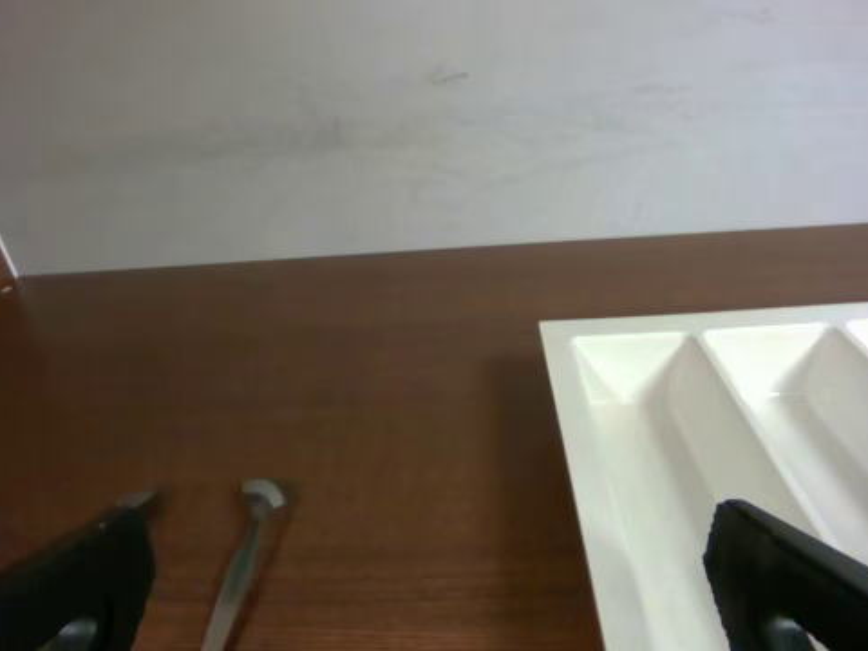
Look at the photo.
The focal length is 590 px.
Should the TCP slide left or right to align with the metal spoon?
Left.
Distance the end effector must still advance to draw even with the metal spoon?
Approx. 18.8 centimeters.
